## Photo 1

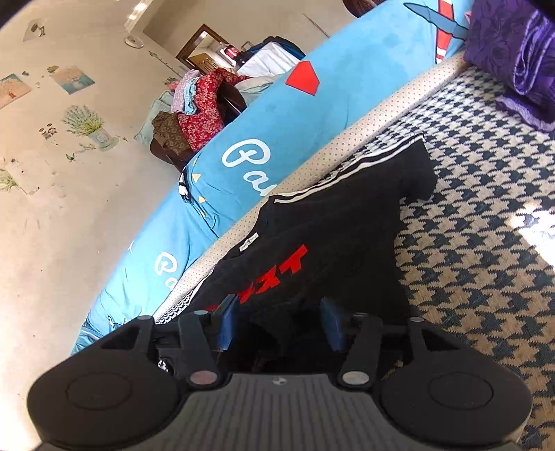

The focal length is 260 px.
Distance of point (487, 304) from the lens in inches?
Roughly 5.2 inches
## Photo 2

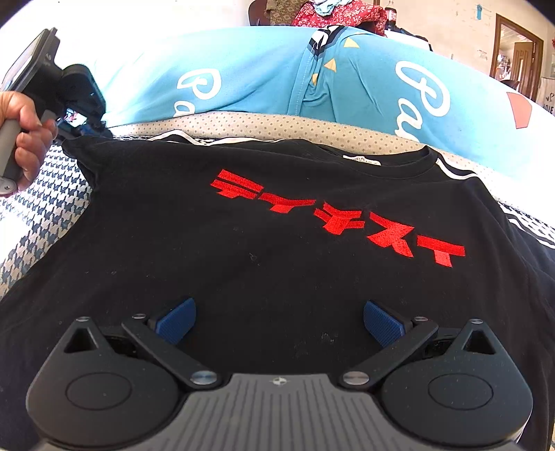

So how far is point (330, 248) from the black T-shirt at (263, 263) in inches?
Roughly 1.8 inches
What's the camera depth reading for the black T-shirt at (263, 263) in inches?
Roughly 6.6 inches
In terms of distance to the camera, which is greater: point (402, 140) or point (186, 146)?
Point (402, 140)
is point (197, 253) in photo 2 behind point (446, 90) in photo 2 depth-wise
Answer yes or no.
No
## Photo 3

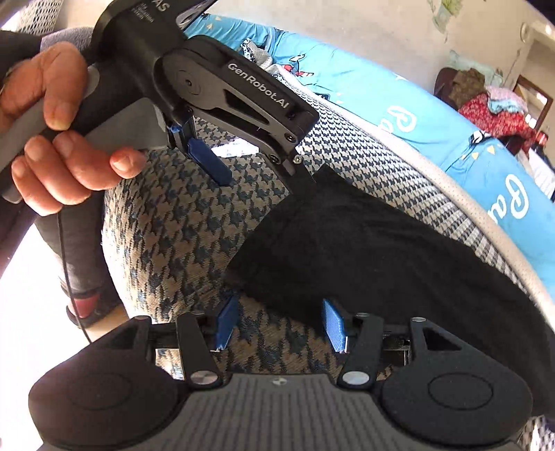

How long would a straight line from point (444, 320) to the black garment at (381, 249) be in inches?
Roughly 3.7 inches
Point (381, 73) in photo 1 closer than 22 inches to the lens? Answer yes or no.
Yes
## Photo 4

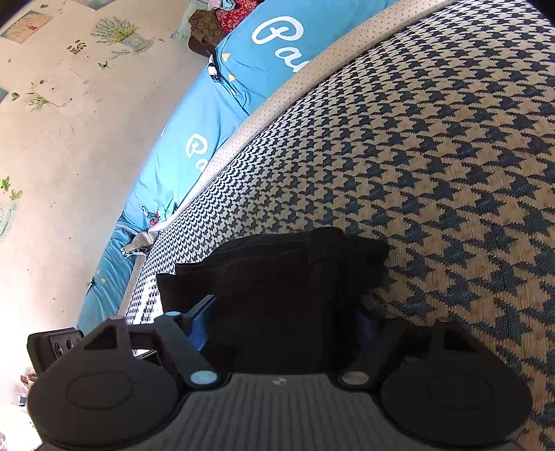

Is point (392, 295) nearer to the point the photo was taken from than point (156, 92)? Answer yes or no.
Yes
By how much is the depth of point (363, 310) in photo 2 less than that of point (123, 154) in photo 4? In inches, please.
34.1 inches
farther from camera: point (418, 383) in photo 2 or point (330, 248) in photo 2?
Point (330, 248) in photo 2
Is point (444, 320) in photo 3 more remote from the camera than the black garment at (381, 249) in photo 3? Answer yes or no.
No
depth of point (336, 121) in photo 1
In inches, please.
Roughly 15.4 inches
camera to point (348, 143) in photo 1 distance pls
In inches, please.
Roughly 15.1 inches
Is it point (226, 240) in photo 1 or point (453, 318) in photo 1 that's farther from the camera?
Point (226, 240) in photo 1
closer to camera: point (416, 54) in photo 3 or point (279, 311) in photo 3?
Point (279, 311) in photo 3
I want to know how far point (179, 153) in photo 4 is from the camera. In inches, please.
Roughly 22.9 inches
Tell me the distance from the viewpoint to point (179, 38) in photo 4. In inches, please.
Roughly 43.3 inches
